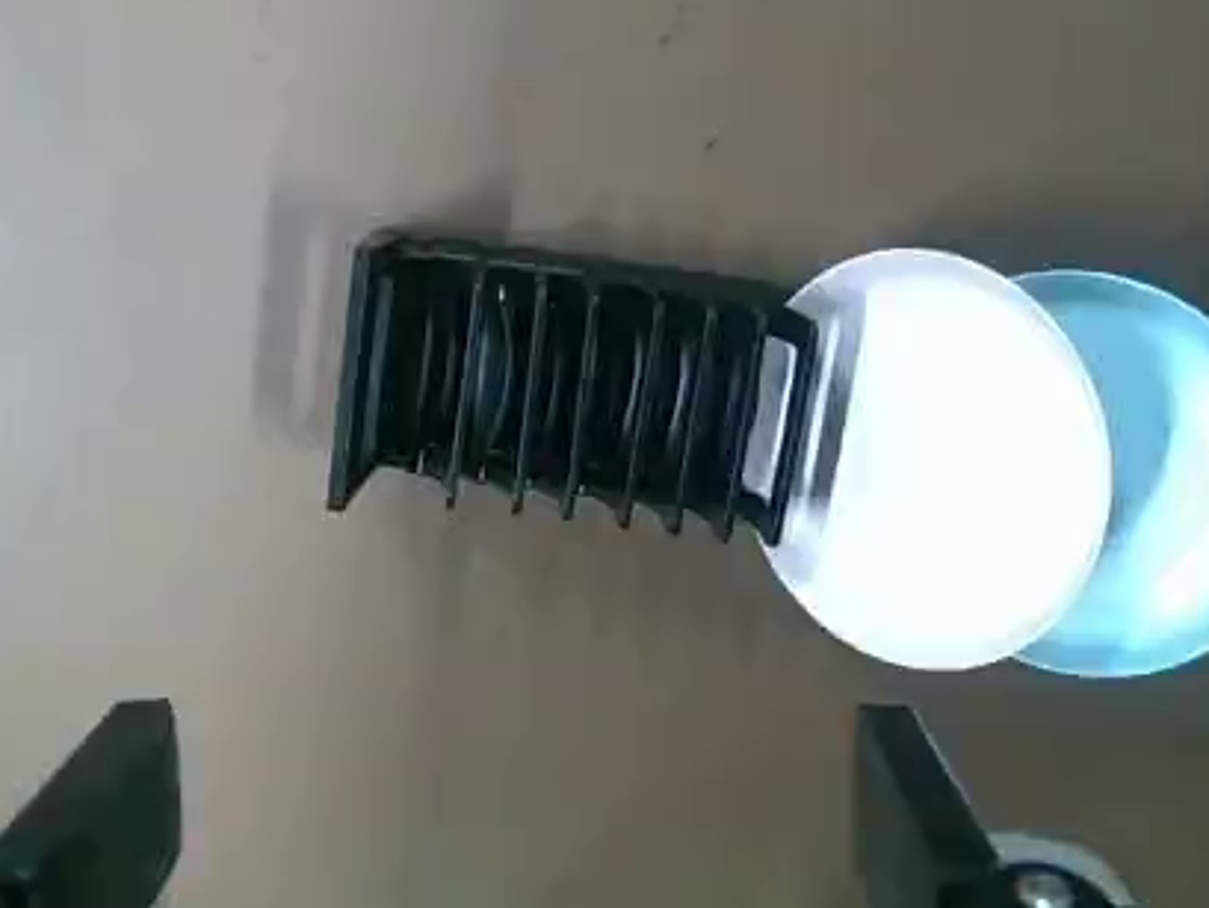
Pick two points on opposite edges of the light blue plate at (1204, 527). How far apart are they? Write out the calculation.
Real span ~ 17.1 cm
Opposite edges: (1158, 288), (1158, 669)
Span in pixels = 669 - 288 = 381 px
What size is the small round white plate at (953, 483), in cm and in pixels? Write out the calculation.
Real span ~ 18.1 cm
Opposite edges: (923, 665), (966, 262)
Span in pixels = sqrt((966 - 923)**2 + (665 - 262)**2) = 405 px
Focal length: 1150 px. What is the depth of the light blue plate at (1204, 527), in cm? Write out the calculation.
Depth = focal length * real span / span in pixels = 1150 * 17.1 / 381 = 51.6 cm
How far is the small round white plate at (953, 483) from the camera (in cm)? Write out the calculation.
Depth = focal length * real span / span in pixels = 1150 * 18.1 / 405 = 51.4 cm
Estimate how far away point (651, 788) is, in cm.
61.5
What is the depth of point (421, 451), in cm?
55.1
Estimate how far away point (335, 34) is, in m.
0.546
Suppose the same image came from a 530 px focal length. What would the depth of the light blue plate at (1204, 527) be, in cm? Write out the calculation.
Depth = focal length * real span / span in pixels = 530 * 17.1 / 381 = 23.8 cm
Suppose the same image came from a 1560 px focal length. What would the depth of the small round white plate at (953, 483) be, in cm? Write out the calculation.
Depth = focal length * real span / span in pixels = 1560 * 18.1 / 405 = 69.7 cm
